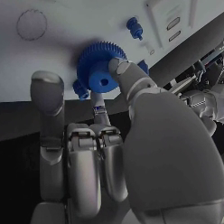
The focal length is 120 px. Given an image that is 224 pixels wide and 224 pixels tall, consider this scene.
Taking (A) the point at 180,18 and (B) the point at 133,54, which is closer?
(A) the point at 180,18

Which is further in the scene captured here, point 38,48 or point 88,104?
point 88,104

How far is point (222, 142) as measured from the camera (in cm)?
198.3

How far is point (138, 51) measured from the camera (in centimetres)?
18.5

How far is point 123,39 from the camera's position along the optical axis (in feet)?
0.467

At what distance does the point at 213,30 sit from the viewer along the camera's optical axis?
0.794ft

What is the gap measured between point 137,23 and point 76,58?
2.96 inches

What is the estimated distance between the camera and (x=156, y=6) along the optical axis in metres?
0.104

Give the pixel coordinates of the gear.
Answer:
(103, 66)

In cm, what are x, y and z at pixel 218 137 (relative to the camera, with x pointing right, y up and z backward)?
(241.1, -48.5, -204.2)

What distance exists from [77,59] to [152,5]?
0.095 meters

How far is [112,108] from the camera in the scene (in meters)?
0.419

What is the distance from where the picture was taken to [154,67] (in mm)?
294

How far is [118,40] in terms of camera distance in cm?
13.9

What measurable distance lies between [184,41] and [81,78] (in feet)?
0.756

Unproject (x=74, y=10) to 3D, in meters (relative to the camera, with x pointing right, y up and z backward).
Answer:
(-0.031, 0.062, -0.080)

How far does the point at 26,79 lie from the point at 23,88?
1.3cm

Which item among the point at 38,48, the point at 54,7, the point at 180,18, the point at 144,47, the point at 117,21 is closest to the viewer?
the point at 54,7
